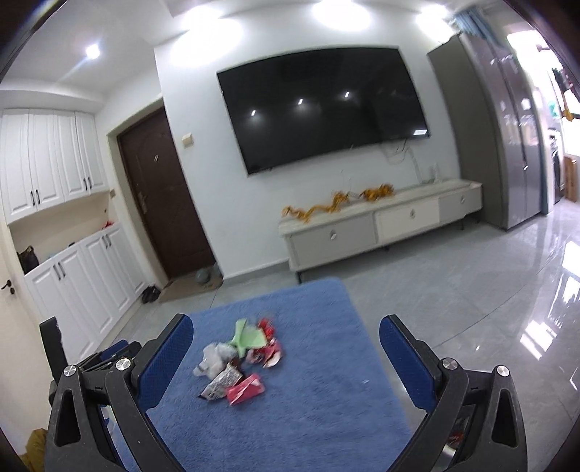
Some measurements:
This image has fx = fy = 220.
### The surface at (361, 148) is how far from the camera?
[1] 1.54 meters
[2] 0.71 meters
1

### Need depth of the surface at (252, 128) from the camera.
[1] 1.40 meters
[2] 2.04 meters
1

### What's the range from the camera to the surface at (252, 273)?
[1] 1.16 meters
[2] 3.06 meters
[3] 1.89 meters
3

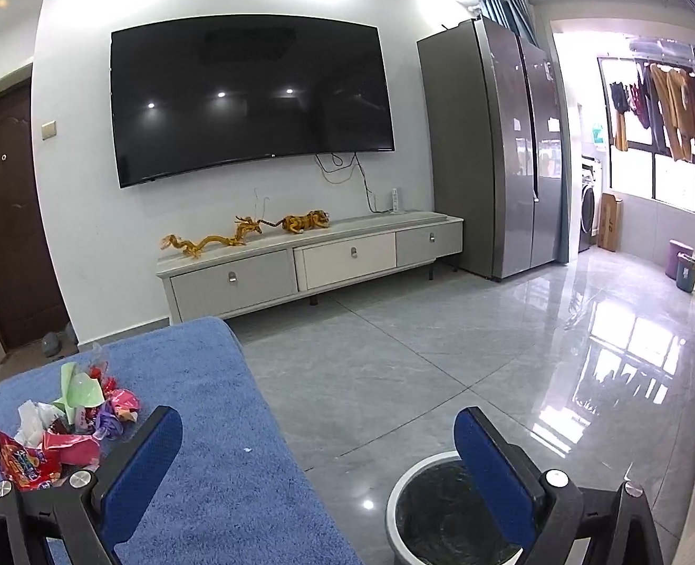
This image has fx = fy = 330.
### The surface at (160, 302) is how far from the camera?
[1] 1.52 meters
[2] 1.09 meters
1

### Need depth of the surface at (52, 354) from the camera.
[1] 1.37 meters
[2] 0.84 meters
1

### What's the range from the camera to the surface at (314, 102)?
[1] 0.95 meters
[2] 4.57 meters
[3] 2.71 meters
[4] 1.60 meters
4

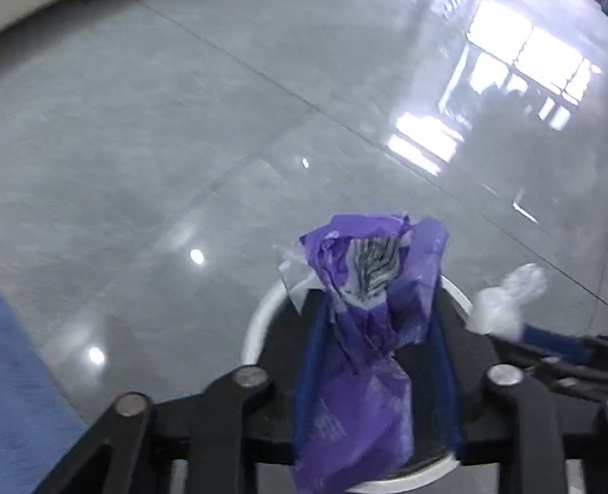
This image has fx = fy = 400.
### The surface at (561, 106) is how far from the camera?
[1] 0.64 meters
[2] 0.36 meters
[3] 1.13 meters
3

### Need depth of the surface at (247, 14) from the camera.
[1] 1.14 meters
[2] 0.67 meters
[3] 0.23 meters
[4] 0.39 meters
1

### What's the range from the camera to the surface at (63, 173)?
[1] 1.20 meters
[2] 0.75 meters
2

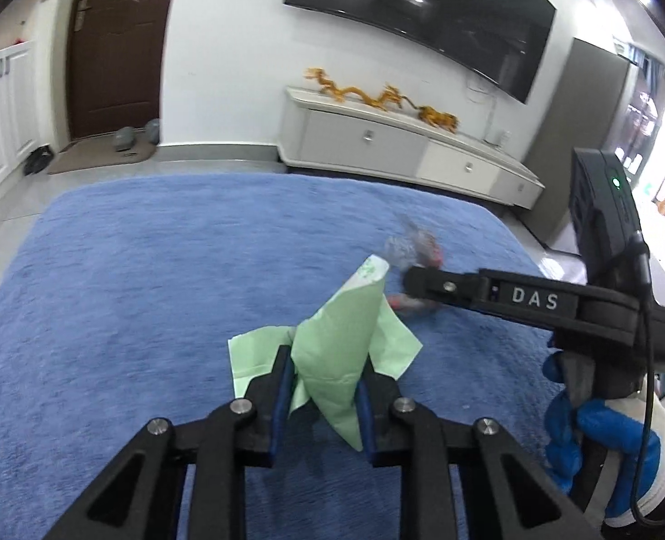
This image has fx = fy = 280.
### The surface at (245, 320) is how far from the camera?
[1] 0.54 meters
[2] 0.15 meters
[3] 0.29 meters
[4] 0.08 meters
2

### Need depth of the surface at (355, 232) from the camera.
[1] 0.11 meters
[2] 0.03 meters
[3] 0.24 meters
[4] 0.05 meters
3

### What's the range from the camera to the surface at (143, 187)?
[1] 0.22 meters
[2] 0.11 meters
1

